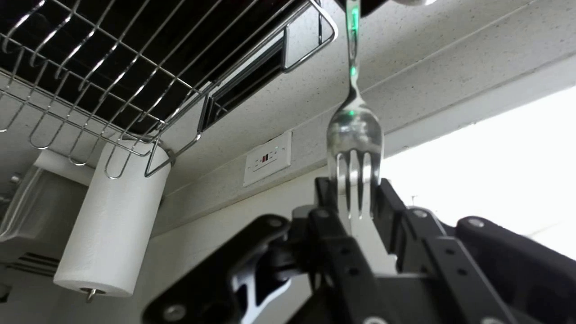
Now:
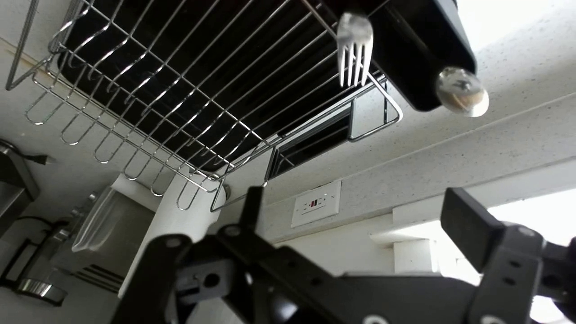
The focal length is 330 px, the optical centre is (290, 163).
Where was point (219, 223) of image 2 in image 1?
[169, 191]
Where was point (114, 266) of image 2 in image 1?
[53, 251]
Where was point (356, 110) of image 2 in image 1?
[290, 40]
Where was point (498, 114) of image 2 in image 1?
[446, 38]
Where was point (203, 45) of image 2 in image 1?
out of view
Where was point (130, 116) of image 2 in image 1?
[24, 71]
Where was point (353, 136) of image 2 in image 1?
[286, 65]
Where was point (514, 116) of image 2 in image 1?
[462, 40]
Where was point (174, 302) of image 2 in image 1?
on the gripper
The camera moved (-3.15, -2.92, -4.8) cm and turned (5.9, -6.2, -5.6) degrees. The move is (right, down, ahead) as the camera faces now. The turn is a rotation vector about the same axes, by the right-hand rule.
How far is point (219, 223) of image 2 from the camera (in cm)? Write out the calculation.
Same point in image 1: (169, 191)
Lens distortion: small
Without the rotation = (169, 191) rotated by (-5.9, 6.2, 5.6) degrees = (203, 214)
Shift in x = 203 - 219 = -16 px
Pixels from centre = 203 - 290 = -87 px
Depth = (focal length × move right - pixels from centre × move ahead) / shift = (330 × (-3.15) - (-87) × (-4.8)) / (-16) = (-1039.5 - 417.6) / (-16) = -1457.1 / (-16) = 91.1 cm
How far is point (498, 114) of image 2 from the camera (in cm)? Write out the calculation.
Same point in image 1: (446, 38)
Lens distortion: small
Without the rotation = (446, 38) rotated by (-5.9, 6.2, 5.6) degrees = (497, 87)
Shift in y = 87 - 114 = -27 px
Pixels from centre = 87 - 163 = -76 px
Depth = (focal length × move down - pixels from centre × move ahead) / shift = (330 × (-2.92) - (-76) × (-4.8)) / (-27) = (-963.6 - 364.8) / (-27) = -1328.4 / (-27) = 49.2 cm
